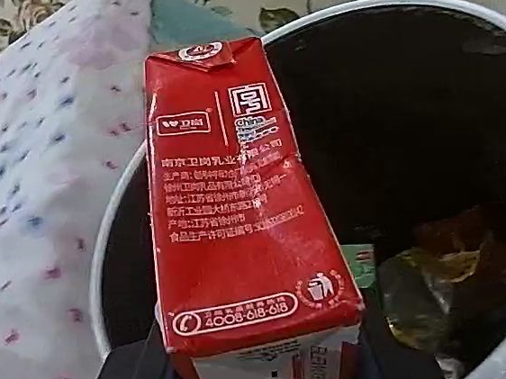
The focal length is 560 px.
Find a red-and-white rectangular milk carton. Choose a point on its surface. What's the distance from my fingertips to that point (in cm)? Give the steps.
Where the fingertips would meet: at (270, 310), depth ≈ 12.9 cm
Red-and-white rectangular milk carton: at (261, 305), depth ≈ 8.6 cm
Ahead = object depth − fingertip depth = 8.6 − 12.9 = -4.3 cm
Right of the fingertips ≈ -0.2 cm
Down from the fingertips ≈ -1.3 cm
Distance = √(ahead² + right² + down²) = √((-4.3)² + (-0.2)² + (-1.3)²) = 4.5 cm
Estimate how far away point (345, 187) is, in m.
0.316
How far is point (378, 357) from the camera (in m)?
0.091
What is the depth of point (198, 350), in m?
0.083
